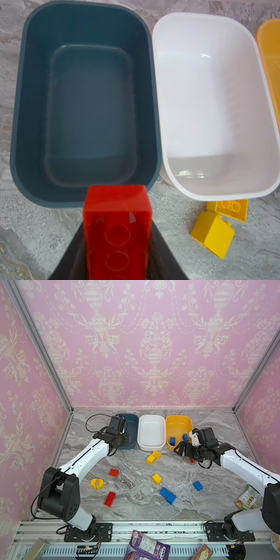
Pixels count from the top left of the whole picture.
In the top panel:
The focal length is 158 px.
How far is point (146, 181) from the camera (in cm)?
18.3
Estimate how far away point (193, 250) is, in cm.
22.8
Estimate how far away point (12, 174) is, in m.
0.16
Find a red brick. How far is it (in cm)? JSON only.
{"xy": [116, 218], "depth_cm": 7.3}
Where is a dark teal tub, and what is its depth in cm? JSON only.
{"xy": [35, 97], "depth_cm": 20.9}
